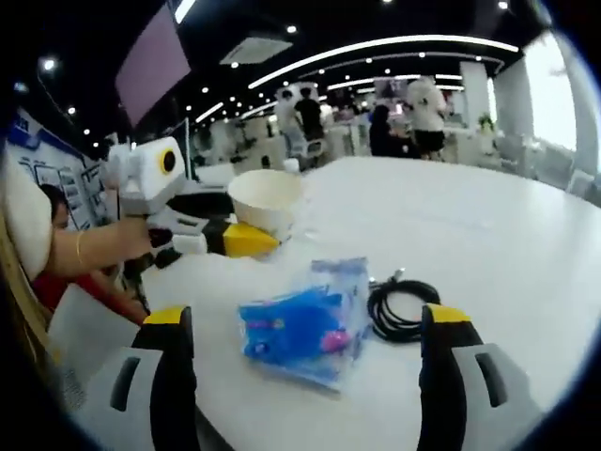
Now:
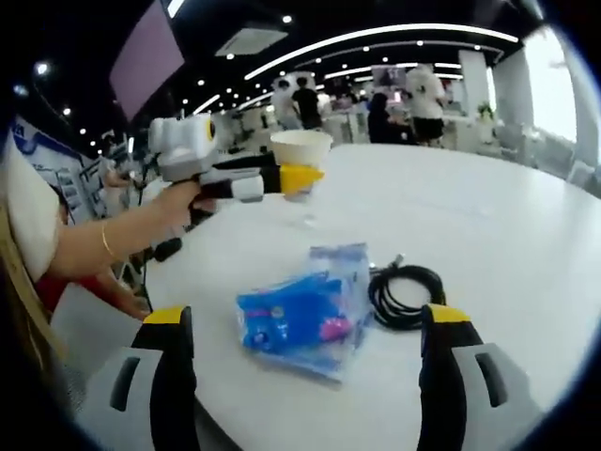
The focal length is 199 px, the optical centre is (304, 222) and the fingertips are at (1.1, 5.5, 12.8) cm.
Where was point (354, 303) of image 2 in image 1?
[354, 316]
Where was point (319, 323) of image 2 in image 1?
[320, 336]
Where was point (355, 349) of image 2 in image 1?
[354, 360]
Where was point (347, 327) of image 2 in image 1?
[347, 339]
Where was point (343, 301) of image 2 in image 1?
[343, 315]
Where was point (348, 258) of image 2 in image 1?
[349, 272]
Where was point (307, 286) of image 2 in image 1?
[308, 299]
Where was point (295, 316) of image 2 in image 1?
[296, 328]
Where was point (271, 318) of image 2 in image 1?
[273, 329]
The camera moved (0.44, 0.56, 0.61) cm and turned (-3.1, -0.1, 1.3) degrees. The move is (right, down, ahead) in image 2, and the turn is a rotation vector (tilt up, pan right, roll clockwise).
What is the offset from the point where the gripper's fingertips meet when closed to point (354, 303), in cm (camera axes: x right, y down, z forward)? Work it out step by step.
Same point in image 1: (354, 316)
Lens distortion: small
Corrected for the turn = (354, 316) rotated by (3.1, 0.1, -1.3) degrees = (355, 302)
Shift in x = 355 − 354 = 1 px, too small to triangulate
Estimated depth ≈ 24.2 cm
Right of the camera ≈ 6.6 cm
Down from the camera ≈ 10.7 cm
Offset = (right, down, depth) − fingertips = (6.6, 10.7, 24.2) − (1.1, 5.5, 12.8) = (5.5, 5.2, 11.4) cm
If I closed now, would that point be between the fingertips? no
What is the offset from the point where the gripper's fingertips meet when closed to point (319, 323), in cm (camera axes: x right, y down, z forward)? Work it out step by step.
Same point in image 1: (320, 336)
Lens distortion: too large to triangulate
Estimated depth ≈ 20.4 cm
Right of the camera ≈ 1.7 cm
Down from the camera ≈ 11.5 cm
Offset = (right, down, depth) − fingertips = (1.7, 11.5, 20.4) − (1.1, 5.5, 12.8) = (0.6, 6.0, 7.6) cm
If I closed now, would that point be between the fingertips? no
